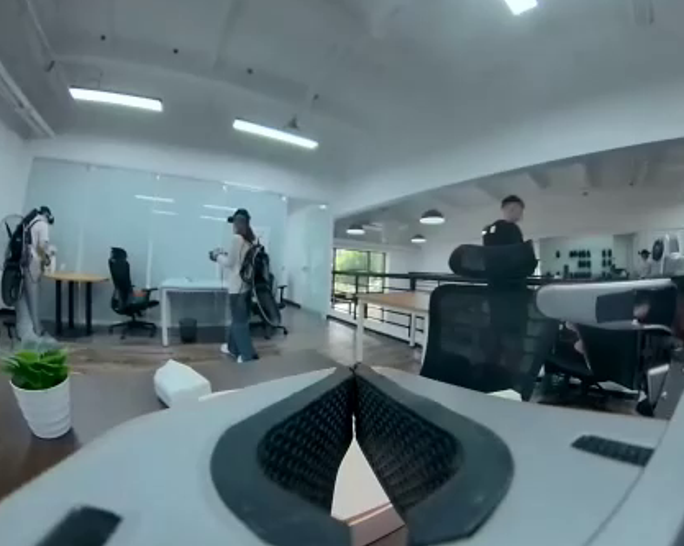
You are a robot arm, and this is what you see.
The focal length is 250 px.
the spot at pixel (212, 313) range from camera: 3.7 m
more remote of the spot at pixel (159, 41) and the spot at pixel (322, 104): The spot at pixel (322, 104)
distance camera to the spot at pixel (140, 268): 3.2 m
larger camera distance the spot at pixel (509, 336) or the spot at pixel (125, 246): The spot at pixel (125, 246)
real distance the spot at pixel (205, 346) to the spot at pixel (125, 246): 2.0 m
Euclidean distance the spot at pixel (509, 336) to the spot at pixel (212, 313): 4.0 m
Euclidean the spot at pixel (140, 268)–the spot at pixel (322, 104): 3.9 m
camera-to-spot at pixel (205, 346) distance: 2.9 m
